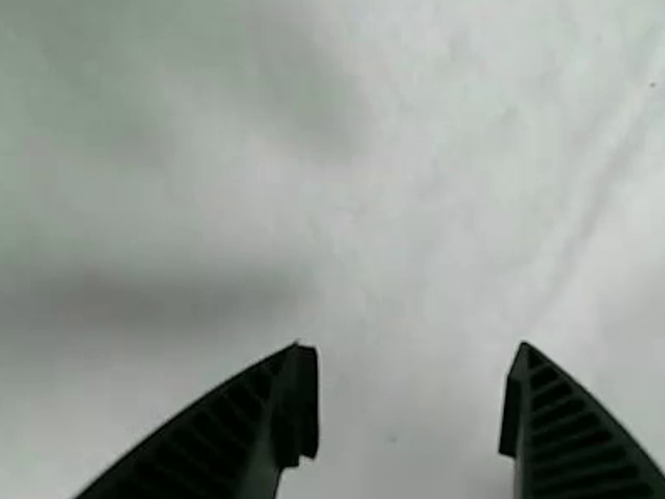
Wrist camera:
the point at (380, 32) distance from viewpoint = 134 mm
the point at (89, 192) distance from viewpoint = 147 mm
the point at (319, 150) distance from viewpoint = 145 mm
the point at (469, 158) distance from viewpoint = 147 mm
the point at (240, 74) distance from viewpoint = 137 mm
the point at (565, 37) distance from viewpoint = 136 mm
